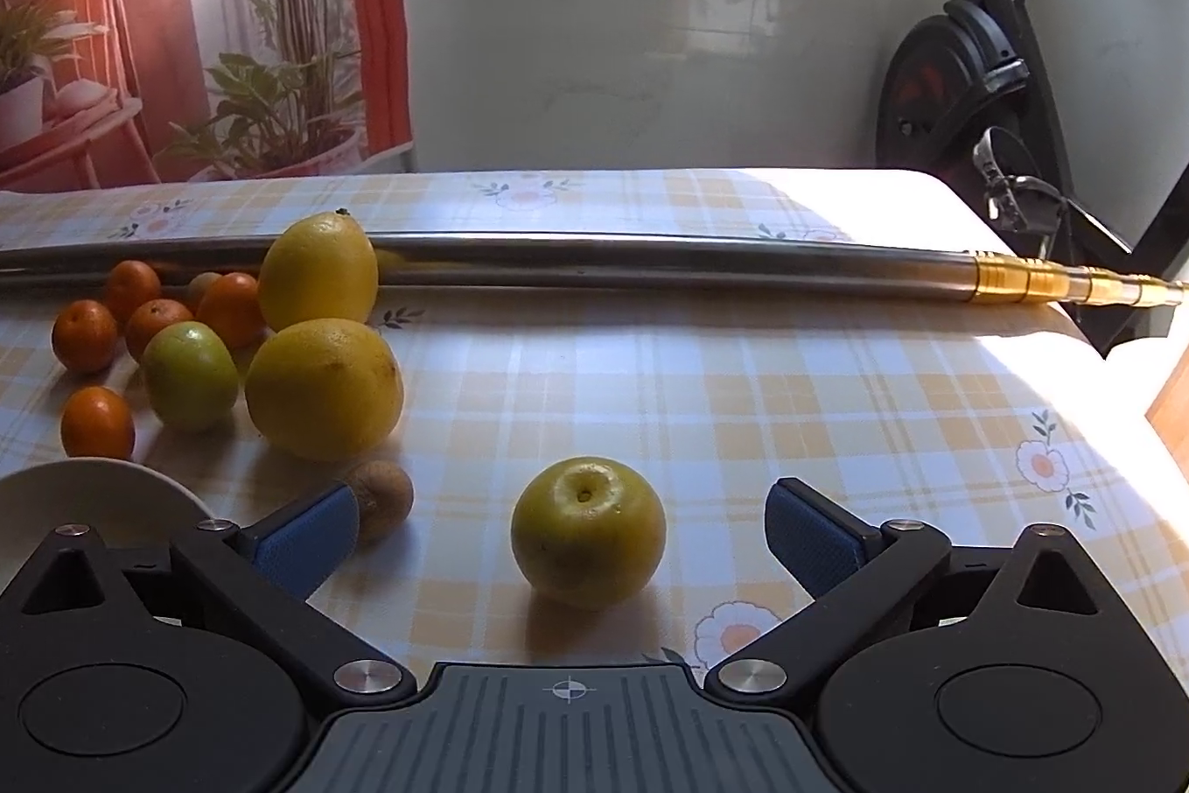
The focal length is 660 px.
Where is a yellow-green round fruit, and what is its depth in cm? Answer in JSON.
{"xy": [590, 530], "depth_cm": 17.8}
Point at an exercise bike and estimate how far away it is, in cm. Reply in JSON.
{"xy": [977, 88], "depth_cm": 81.8}
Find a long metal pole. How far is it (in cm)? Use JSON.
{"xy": [680, 255], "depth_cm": 31.5}
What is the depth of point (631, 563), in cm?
18.0
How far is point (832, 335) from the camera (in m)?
0.302
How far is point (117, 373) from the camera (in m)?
0.281
